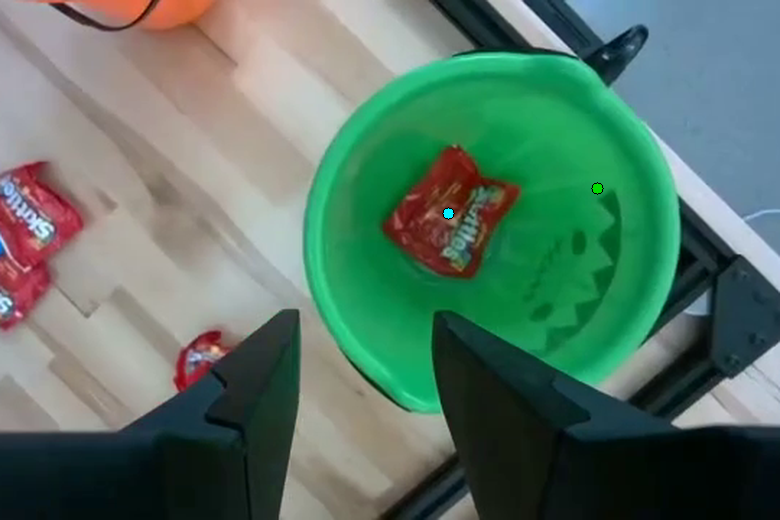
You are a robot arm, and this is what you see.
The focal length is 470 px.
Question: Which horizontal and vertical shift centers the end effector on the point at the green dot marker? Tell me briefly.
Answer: About 12.7 cm to the right and 0.3 cm up.

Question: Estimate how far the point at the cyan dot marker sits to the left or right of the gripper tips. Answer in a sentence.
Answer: My estimate is 6.9 cm to the right.

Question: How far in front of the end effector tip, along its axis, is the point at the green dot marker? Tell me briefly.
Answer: Around 14.6 cm forward.

